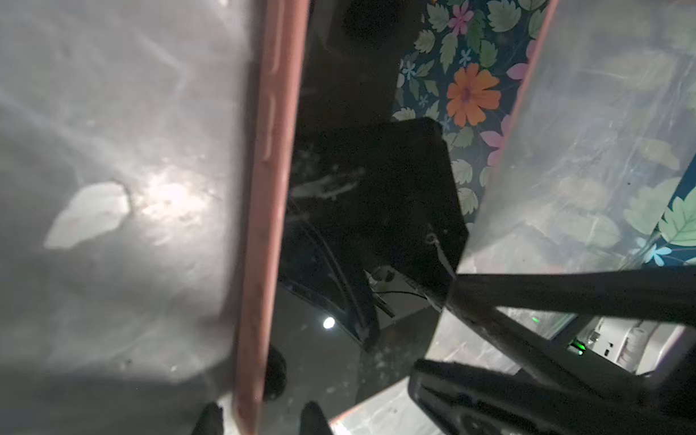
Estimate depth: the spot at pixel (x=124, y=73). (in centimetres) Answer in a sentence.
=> The estimated depth of the spot at pixel (x=124, y=73) from the camera is 4.9 centimetres.
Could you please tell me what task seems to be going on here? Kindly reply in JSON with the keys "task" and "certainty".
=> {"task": "The gripper seems to be approaching or handling a flat, glossy device with a pinkish edge, though the exact goal is unclear", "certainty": "low"}
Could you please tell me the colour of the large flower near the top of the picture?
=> The large flower is orange.
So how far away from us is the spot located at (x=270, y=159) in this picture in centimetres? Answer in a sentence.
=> Seen from the camera, the spot located at (x=270, y=159) lies at a depth of 7.0 centimetres.
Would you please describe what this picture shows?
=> A close-up view shows a flat object with a dark, glossy, reflective face and a pinkish edge, with dark gripper parts nearby, a grey surface, and a colourful floral pattern visible in the reflection and at the right.
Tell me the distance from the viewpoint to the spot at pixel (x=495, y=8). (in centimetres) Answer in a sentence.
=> The spot at pixel (x=495, y=8) is at a depth of 10.2 centimetres.
